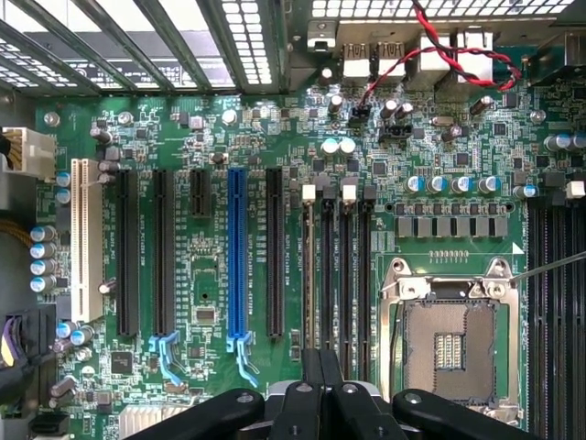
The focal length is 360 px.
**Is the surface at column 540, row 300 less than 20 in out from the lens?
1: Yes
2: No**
1

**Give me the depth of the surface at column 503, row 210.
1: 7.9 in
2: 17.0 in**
1

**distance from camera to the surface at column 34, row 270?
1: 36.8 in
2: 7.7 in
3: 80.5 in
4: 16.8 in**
2

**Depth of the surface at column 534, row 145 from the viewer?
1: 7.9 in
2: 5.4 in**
1

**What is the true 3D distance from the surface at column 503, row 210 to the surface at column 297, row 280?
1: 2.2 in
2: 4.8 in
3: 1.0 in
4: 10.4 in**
2

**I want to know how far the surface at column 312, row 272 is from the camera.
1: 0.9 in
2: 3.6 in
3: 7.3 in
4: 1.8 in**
3

